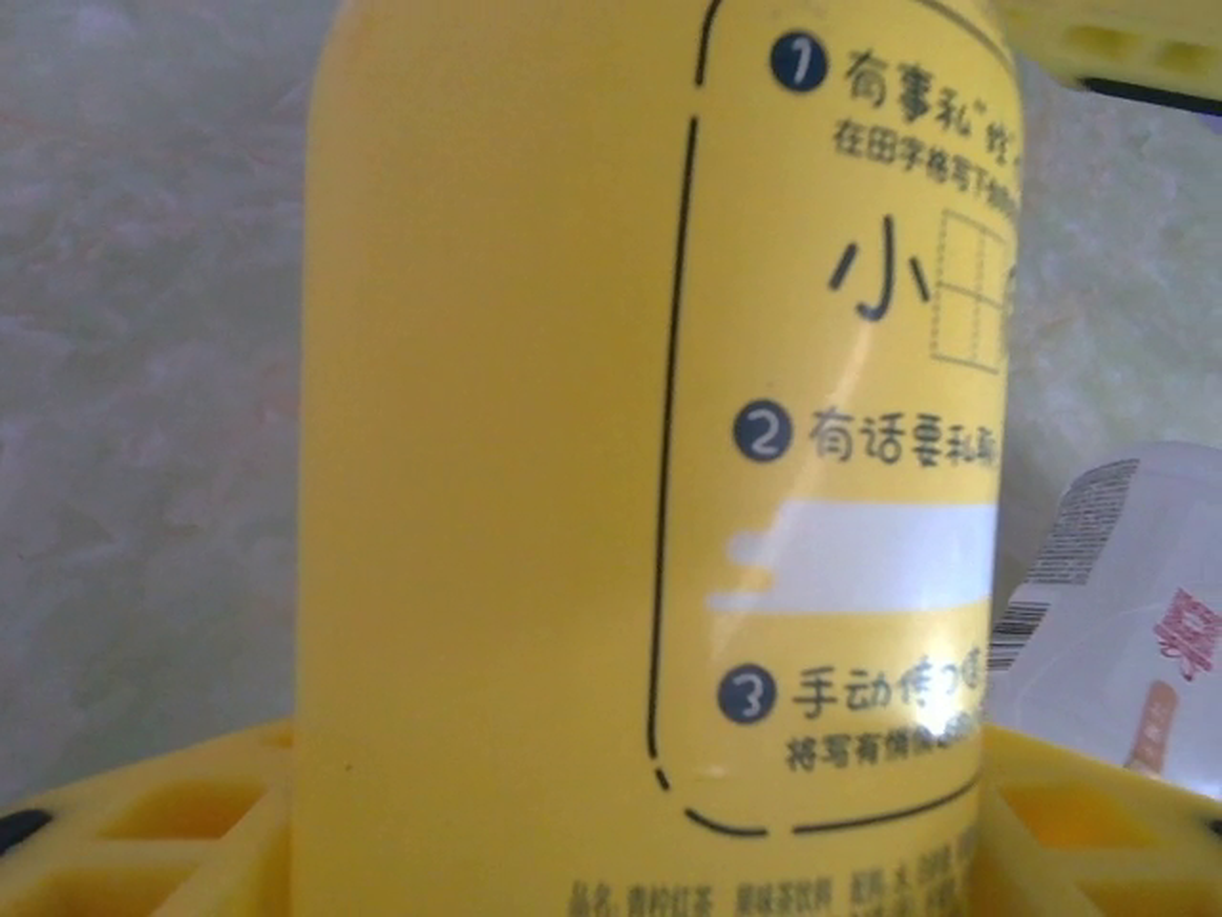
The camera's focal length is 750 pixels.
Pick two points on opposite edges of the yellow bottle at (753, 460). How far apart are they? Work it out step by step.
True span ≈ 5.7 cm
Edges: (304, 450), (997, 466)
Span in the image = √((997 − 304)² + (466 − 450)²) = 693 px
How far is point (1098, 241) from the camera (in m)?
0.358
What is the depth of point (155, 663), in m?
0.191
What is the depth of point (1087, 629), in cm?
18.5
